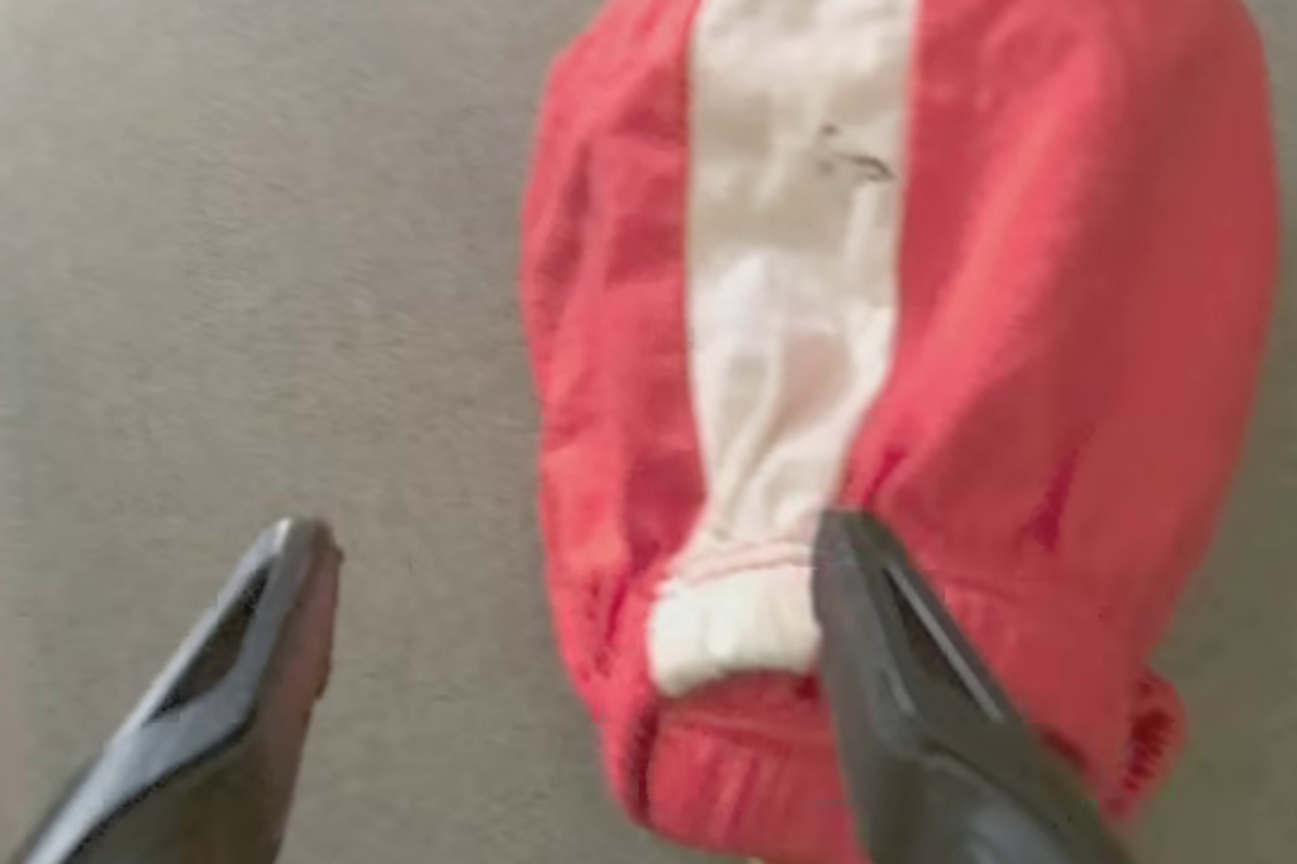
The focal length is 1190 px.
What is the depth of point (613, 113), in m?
0.211
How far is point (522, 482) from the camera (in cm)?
24.7
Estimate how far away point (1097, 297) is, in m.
0.172
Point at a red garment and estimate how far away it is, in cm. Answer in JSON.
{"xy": [898, 223], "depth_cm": 18.3}
